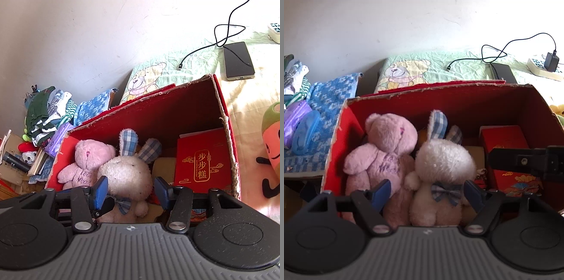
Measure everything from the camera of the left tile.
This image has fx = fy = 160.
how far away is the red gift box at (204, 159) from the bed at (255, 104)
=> around 16.5 cm
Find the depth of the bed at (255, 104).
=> around 24.0 cm
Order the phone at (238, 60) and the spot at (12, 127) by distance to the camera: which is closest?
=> the phone at (238, 60)
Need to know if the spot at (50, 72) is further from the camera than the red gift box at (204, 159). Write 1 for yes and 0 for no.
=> 1
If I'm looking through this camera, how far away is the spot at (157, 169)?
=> around 25.6 cm
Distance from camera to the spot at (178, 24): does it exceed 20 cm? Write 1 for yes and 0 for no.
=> 1
